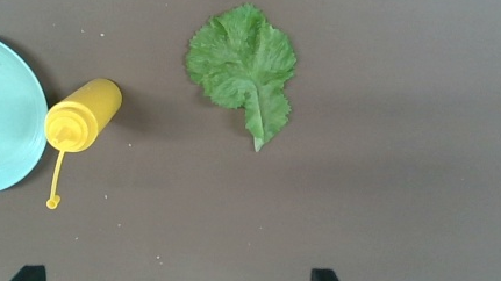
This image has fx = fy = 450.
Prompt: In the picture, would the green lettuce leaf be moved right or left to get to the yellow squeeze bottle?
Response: Left.

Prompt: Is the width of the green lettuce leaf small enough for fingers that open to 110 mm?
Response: No.

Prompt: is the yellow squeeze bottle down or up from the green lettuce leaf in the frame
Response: Down.

